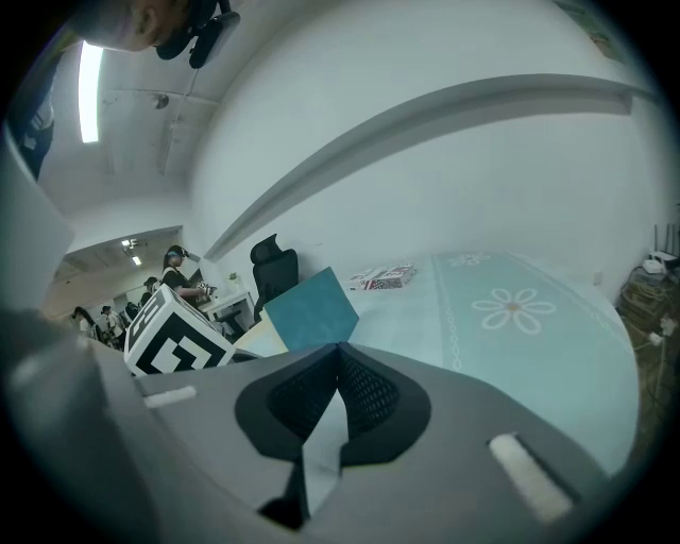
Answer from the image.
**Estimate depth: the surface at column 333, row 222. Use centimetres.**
104.6 cm from the camera.

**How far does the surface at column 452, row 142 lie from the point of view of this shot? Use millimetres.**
588 mm or so.

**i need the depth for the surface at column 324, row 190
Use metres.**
Depth: 1.008 m.

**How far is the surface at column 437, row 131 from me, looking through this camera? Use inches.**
The surface at column 437, row 131 sits about 23.7 in away.

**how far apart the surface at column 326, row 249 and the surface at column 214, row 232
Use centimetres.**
~164.3 cm

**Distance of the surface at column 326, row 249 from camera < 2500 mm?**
yes

